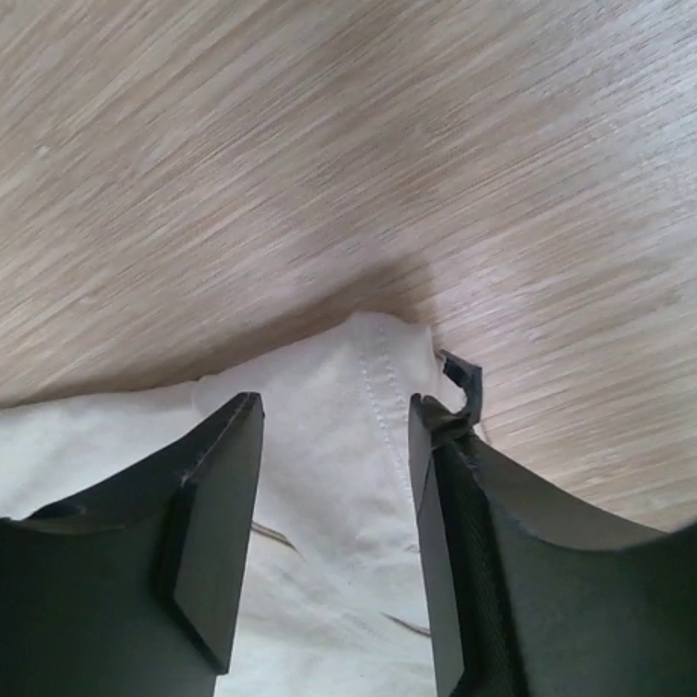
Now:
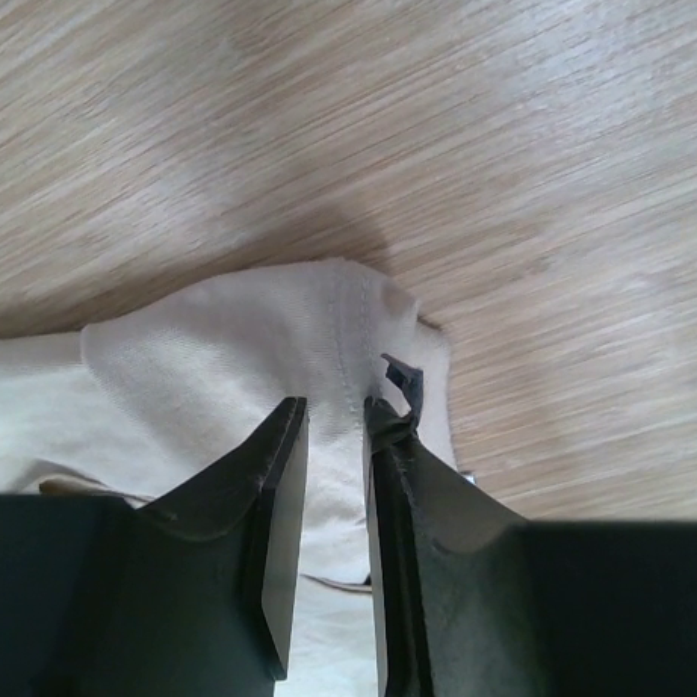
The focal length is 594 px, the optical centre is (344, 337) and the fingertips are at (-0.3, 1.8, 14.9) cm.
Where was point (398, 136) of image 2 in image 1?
[546, 191]
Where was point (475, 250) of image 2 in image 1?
[612, 284]
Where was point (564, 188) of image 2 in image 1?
[689, 228]
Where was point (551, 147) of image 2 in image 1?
[674, 194]
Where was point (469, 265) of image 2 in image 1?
[606, 298]
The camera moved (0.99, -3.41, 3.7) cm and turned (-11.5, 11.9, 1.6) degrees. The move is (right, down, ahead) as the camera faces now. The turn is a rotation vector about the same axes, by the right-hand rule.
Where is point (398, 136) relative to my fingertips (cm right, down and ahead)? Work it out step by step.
Same point in image 1: (546, 191)
Lens distortion: small
With the camera's turn undone = (546, 191) rotated by (11.5, -11.9, -1.6) degrees = (419, 62)
Shift in y = 62 - 136 = -74 px
Pixels from centre = 62 - 337 = -275 px
Depth = (focal length × move down - pixels from centre × move ahead) / shift = (594 × (-3.41) - (-275) × 3.7) / (-74) = (-2025.54 - (-1017.5)) / (-74) = -1008.04 / (-74) = 13.6 cm
Right of the camera = (x - centre x) × depth / focal length = (398 - 344) × 13.6 / 594 = 1.2 cm
Down from the camera = (y - centre y) × depth / focal length = (136 - 337) × 13.6 / 594 = -4.6 cm
From the fingertips = (right, down, depth) - fingertips = (1.2, -4.6, 13.6) - (-0.3, 1.8, 14.9) = (1.5, -6.4, -1.3) cm
Would the fingertips close on that exact spot? no
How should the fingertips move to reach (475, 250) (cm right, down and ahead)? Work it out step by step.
Same point in image 1: (612, 284)
Lens distortion: small
With the camera's turn undone = (612, 284) rotated by (11.5, -11.9, -1.6) degrees = (478, 162)
Shift in y = 162 - 250 = -88 px
Pixels from centre = 162 - 337 = -175 px
Depth = (focal length × move down - pixels from centre × move ahead) / shift = (594 × (-3.41) - (-175) × 3.7) / (-88) = (-2025.54 - (-647.5)) / (-88) = -1378.04 / (-88) = 15.7 cm
Right of the camera = (x - centre x) × depth / focal length = (475 - 344) × 15.7 / 594 = 3.5 cm
Down from the camera = (y - centre y) × depth / focal length = (250 - 337) × 15.7 / 594 = -2.3 cm
From the fingertips = (right, down, depth) - fingertips = (3.5, -2.3, 15.7) - (-0.3, 1.8, 14.9) = (3.8, -4.1, 0.8) cm
Would the fingertips close on that exact spot? no
